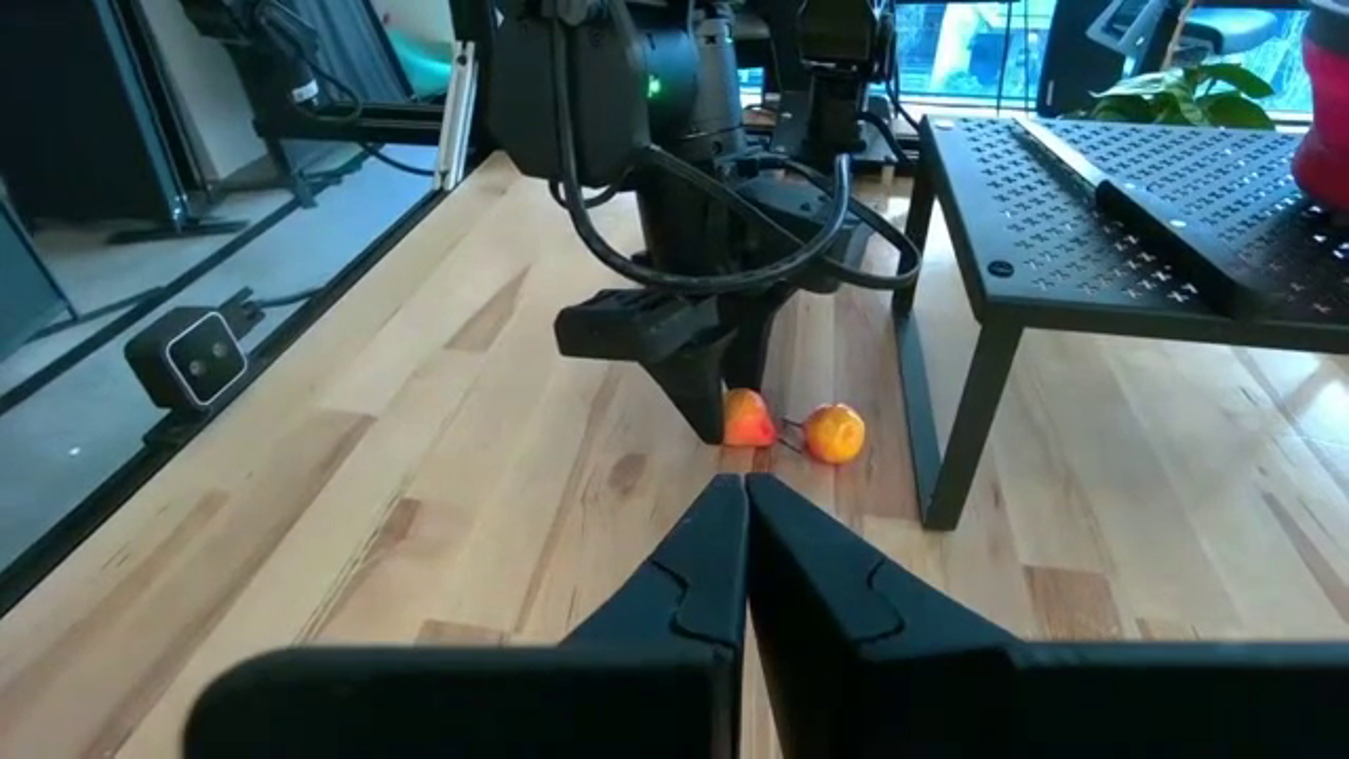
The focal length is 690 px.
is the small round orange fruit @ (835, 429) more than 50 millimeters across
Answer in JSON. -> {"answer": false}
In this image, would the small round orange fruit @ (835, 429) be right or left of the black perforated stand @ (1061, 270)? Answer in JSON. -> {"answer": "left"}
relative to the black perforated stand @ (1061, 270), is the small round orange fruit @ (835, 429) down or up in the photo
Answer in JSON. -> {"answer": "down"}
